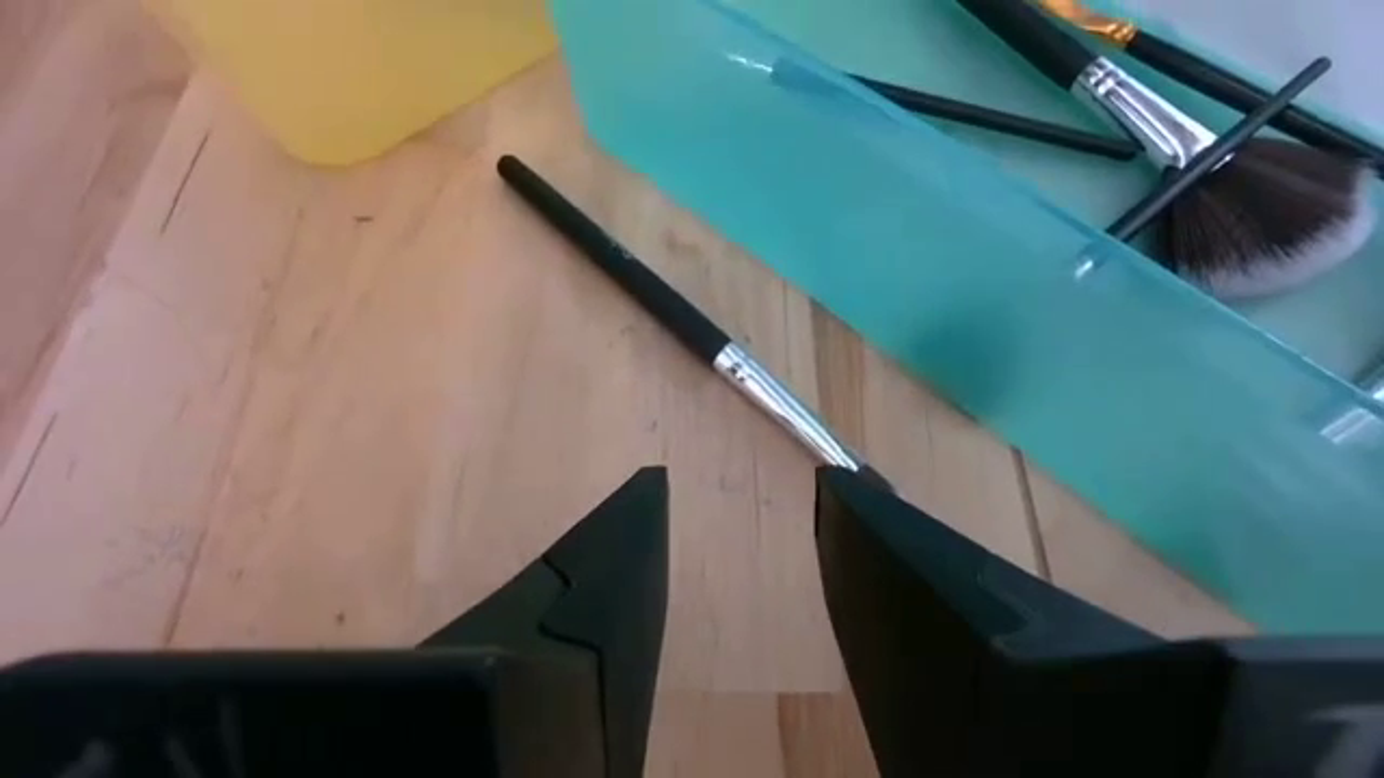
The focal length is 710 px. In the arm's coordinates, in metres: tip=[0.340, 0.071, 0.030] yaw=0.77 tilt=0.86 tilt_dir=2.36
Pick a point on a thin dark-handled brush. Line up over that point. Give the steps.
Thin dark-handled brush: at (1233, 89)
Going straight down, the gripper lands at: (745, 573)
Gap right in the picture ~ 0.145 m
Gap up in the picture ~ 0.135 m
Picture right, in the arm's axes = (cos(yaw), sin(yaw)) = (cos(0.77), sin(0.77)) = (0.718, 0.696)
Picture up, in the arm's axes = (-sin(yaw), cos(yaw)) = (-0.696, 0.718)
Move = gap right * picture right + gap up * picture up = 0.145 * (0.718, 0.696) + 0.135 * (-0.696, 0.718) = (0.010, 0.198) m
New position = tip + move = (0.340, 0.071) + (0.010, 0.198) = (0.350, 0.269) m
Length of the move = sqrt(0.010**2 + 0.198**2) = 0.198 m
Lined up before moving (within 0.02 m)? 0.198 >= 0.02, so no
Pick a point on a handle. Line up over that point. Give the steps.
Handle: at (1054, 52)
Going straight down, the gripper lands at: (745, 573)
Gap right in the picture ~ 0.096 m
Gap up in the picture ~ 0.148 m
Picture right, in the arm's axes = (cos(yaw), sin(yaw)) = (cos(0.77), sin(0.77)) = (0.718, 0.696)
Picture up, in the arm's axes = (-sin(yaw), cos(yaw)) = (-0.696, 0.718)
Move = gap right * picture right + gap up * picture up = 0.096 * (0.718, 0.696) + 0.148 * (-0.696, 0.718) = (-0.034, 0.173) m
New position = tip + move = (0.340, 0.071) + (-0.034, 0.173) = (0.306, 0.244) m
Length of the move = sqrt((-0.034)**2 + 0.173**2) = 0.176 m
Lined up before moving (within 0.02 m)? 0.176 >= 0.02, so no
